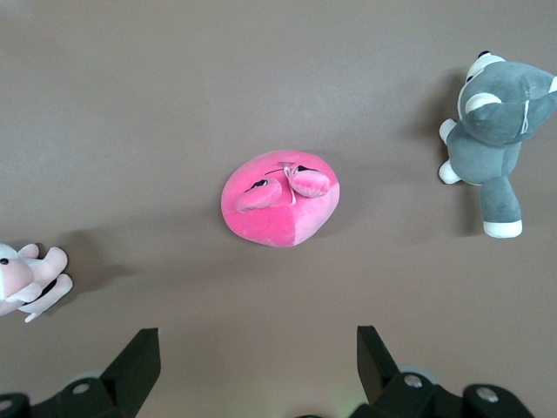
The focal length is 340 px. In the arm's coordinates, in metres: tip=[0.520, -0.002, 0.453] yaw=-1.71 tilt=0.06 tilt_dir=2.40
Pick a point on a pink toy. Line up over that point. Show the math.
Pink toy: at (279, 198)
Where the gripper would land: (277, 217)
Error right in the image ≈ 0.004 m
Error up in the image ≈ 0.029 m
Image right, in the arm's axes = (cos(yaw), sin(yaw)) = (cos(-1.71), sin(-1.71)) = (-0.139, -0.990)
Image up, in the arm's axes = (-sin(yaw), cos(yaw)) = (0.990, -0.139)
Move = error right × image right + error up × image up = 0.004 × (-0.139, -0.990) + 0.029 × (0.990, -0.139) = (0.028, -0.008) m
New position = tip + move = (0.520, -0.002) + (0.028, -0.008) = (0.548, -0.010) m
Distance to move = √(0.028² + (-0.008)²) = 0.029 m
Lined up before moving (within 0.02 m)? 0.029 ≥ 0.02, so no
